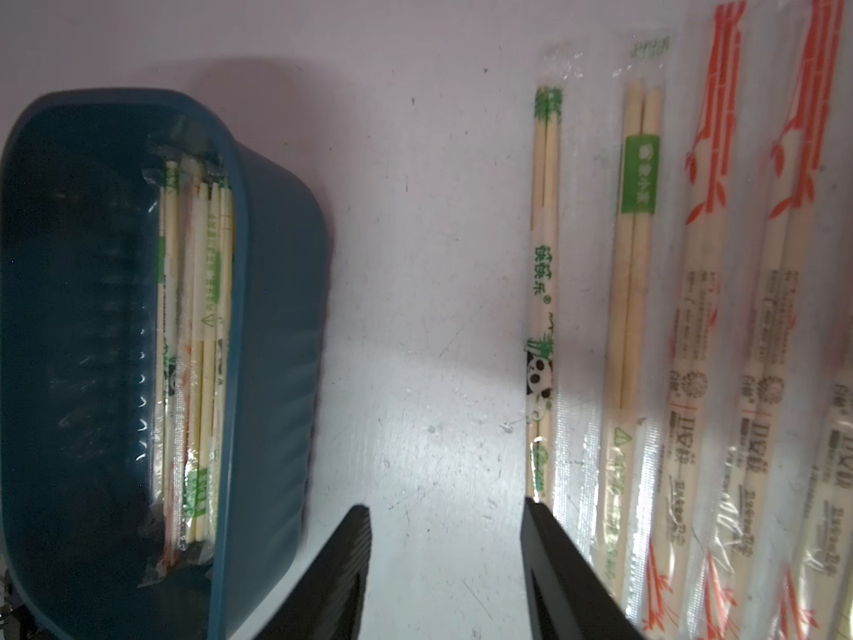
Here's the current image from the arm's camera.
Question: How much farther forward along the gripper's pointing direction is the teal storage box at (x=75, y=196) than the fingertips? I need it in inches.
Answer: Approximately 5.6 in

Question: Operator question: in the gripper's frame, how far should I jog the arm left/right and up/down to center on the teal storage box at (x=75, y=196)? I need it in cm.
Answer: 21.3 cm left and 5.6 cm up

